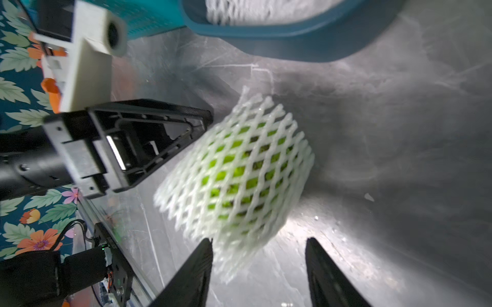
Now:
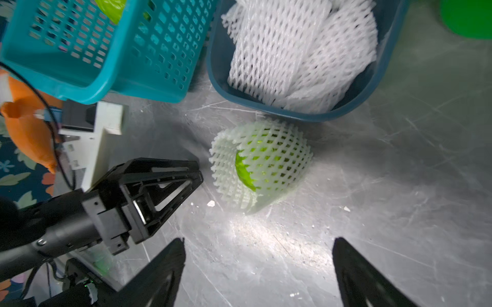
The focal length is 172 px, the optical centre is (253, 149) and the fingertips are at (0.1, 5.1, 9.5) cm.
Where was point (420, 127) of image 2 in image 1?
out of view
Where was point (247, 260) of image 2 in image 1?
[236, 252]
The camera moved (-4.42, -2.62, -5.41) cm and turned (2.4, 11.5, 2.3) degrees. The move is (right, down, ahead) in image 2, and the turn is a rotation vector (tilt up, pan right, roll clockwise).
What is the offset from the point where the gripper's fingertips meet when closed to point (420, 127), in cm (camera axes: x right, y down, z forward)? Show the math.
Same point in image 1: out of view, so can't triangulate
Depth ≈ 16.4 cm
Right of the camera = (x − centre x) × depth / focal length = (420 − 253) × 16.4 / 172 = 15.9 cm
Down from the camera = (y − centre y) × depth / focal length = (127 − 149) × 16.4 / 172 = -2.1 cm
From the fingertips = (right, down, depth) − fingertips = (15.9, -2.1, 16.4) − (0.1, 5.1, 9.5) = (15.8, -7.2, 6.9) cm
If I closed now, would that point be between the fingertips? no
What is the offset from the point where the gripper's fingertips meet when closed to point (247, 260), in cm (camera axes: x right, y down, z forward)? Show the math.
Same point in image 1: (236, 252)
Lens distortion: small
With the camera's turn undone = (236, 252) rotated by (-2.4, -11.5, -2.3) degrees = (204, 268)
Parallax in x = 204 − 247 = -43 px
Pixels from centre = 204 − 253 = -49 px
Depth = (focal length × move right − pixels from centre × move ahead) / parallax = (172 × (-4.42) − (-49) × (-5.41)) / (-43) = (-760.24 − 265.09) / (-43) = -1025.33 / (-43) = 23.8 cm
Right of the camera ≈ -0.9 cm
Down from the camera ≈ 14.4 cm
From the fingertips = (right, down, depth) − fingertips = (-0.9, 14.4, 23.8) − (0.1, 5.1, 9.5) = (-1.0, 9.3, 14.3) cm
If I closed now, would that point be between the fingertips? no
